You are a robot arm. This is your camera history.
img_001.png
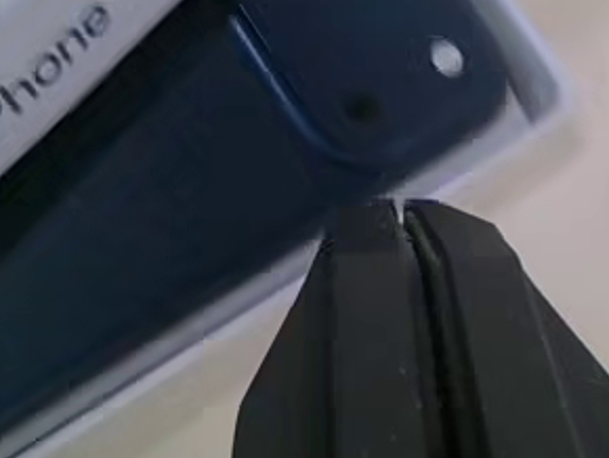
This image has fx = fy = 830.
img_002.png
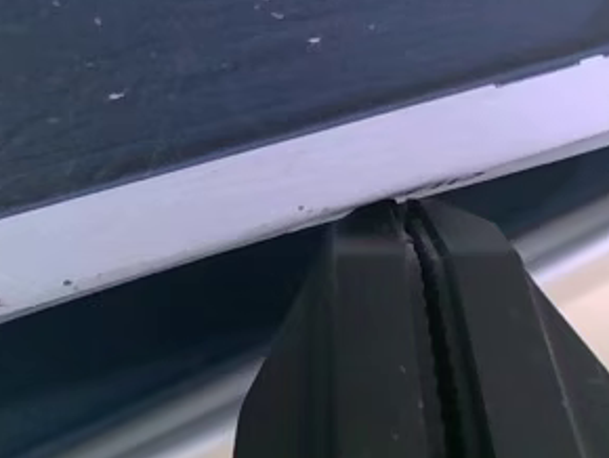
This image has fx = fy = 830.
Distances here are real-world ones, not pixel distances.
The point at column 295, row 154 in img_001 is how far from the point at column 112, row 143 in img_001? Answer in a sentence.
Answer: I'd say 1.3 inches.
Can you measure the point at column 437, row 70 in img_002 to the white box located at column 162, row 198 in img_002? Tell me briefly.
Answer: About 1.4 inches.
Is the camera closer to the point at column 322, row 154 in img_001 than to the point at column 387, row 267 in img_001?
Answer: nope
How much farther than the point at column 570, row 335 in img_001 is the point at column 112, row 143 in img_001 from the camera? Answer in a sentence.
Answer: I'd say 2.8 inches.
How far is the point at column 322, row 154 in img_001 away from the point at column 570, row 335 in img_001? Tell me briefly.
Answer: ~3.0 inches
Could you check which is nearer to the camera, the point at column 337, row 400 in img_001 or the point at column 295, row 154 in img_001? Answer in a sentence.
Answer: The point at column 337, row 400 in img_001 is closer.
